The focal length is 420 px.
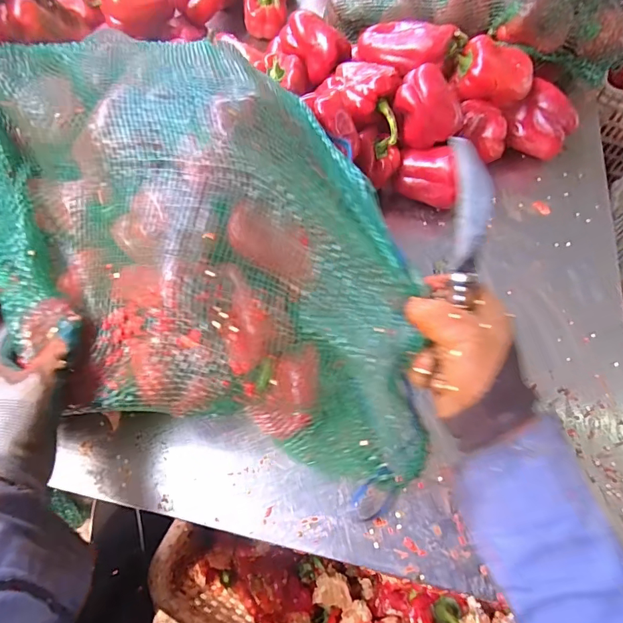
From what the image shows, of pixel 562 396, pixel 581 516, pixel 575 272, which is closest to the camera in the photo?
pixel 581 516

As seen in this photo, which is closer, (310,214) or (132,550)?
(310,214)

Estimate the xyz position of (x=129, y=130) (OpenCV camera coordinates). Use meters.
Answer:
(-0.169, -0.169, 0.388)

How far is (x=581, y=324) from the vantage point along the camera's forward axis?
0.528 m

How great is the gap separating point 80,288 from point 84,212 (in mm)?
75

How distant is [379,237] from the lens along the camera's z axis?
0.373 metres

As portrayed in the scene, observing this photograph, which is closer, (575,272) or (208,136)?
(208,136)

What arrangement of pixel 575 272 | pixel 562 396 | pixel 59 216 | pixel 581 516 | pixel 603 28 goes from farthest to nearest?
pixel 603 28 > pixel 575 272 > pixel 562 396 > pixel 59 216 > pixel 581 516

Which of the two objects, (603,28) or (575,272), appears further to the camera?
(603,28)

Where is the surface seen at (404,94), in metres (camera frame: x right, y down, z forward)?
(0.119, -0.280, 0.537)

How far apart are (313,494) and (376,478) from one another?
7.3 centimetres

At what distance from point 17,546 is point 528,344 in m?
0.543

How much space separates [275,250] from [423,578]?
34.2 cm

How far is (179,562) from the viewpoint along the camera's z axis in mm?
551

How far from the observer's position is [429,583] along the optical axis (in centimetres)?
40.2

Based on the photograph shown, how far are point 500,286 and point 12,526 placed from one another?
1.840 ft

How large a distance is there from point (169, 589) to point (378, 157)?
59.6 cm

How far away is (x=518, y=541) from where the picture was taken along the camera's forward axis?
307mm

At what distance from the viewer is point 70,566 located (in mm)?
334

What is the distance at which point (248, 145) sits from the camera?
363mm

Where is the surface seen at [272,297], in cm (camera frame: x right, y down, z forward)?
(-3.4, -1.2, 36.3)

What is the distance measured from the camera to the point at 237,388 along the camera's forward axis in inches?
14.46

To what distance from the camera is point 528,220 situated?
60.9cm
